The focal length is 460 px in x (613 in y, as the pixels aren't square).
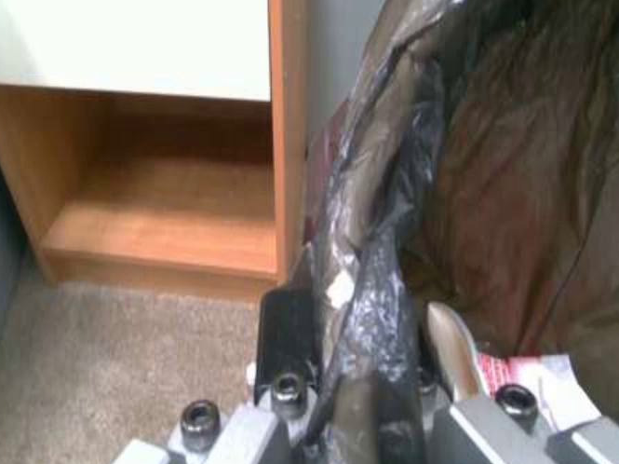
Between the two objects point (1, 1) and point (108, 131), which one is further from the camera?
point (108, 131)

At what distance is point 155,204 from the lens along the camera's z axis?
30.29 inches

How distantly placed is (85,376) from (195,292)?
0.628ft

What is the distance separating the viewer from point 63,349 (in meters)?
0.677

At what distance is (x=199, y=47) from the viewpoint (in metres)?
0.500

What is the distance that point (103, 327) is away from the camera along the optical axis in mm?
704

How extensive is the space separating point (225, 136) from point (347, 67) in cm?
25.4

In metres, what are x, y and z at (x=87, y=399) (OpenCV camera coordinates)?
(-0.322, 0.181, 0.632)

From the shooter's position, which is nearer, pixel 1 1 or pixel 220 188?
pixel 1 1

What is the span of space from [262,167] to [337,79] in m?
0.184

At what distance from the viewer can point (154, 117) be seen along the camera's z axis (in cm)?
92.0

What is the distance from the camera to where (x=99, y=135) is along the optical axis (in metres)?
0.845

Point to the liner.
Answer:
(383, 294)

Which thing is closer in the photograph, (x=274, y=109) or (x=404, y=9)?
(x=404, y=9)

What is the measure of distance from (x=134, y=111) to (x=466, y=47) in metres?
0.883

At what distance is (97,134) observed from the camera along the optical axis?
840mm

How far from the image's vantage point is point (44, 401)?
62.6 cm

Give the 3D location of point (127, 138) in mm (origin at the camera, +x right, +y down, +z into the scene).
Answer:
(-354, -137, 874)
